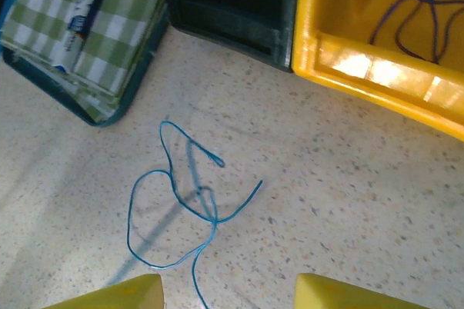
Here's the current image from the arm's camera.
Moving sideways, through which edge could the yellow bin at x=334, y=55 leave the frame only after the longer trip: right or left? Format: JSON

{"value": "left"}

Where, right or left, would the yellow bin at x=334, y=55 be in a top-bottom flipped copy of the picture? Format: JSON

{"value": "right"}

